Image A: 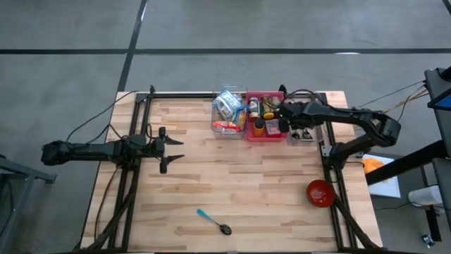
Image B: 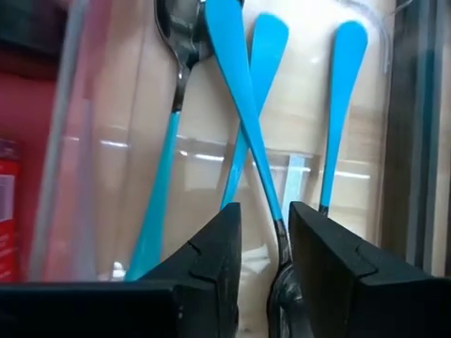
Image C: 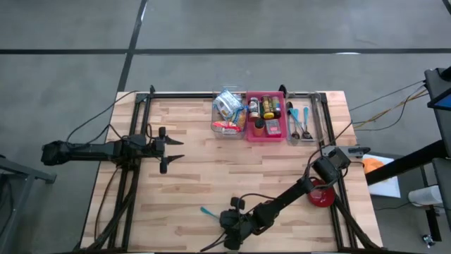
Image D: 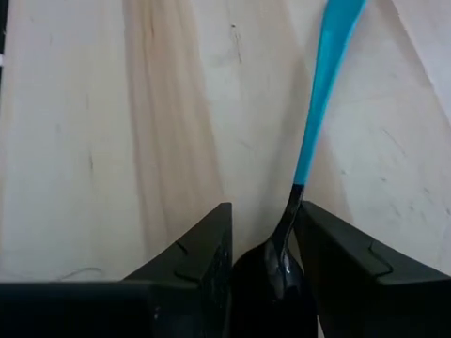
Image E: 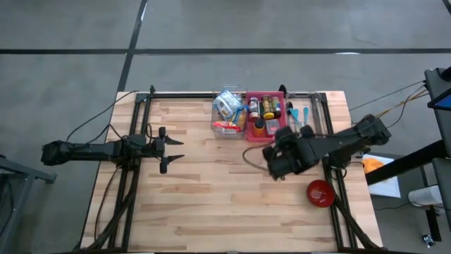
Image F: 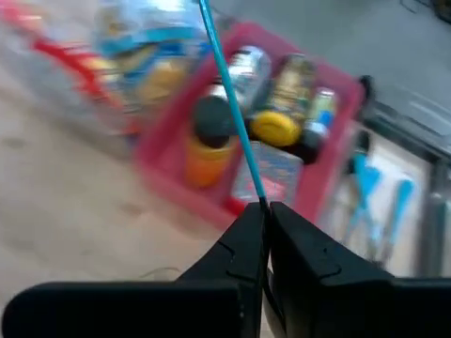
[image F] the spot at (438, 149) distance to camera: 44.5 centimeters.
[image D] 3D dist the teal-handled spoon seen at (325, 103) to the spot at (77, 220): 10.1 centimeters.
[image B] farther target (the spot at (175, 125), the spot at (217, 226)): The spot at (175, 125).
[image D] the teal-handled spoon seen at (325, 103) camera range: 11.1 centimeters.
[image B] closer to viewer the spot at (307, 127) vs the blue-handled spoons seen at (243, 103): The blue-handled spoons seen at (243, 103).
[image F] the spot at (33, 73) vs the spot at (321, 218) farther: The spot at (321, 218).
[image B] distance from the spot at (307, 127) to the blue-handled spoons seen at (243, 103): 4.6 centimeters.
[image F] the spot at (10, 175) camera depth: 32.3 centimeters.
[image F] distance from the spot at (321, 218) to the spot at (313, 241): 31.8 centimeters.
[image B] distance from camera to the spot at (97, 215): 14.7 centimeters.
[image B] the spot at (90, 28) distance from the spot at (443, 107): 21.9 centimeters.
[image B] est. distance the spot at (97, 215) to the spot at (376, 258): 12.4 centimeters.
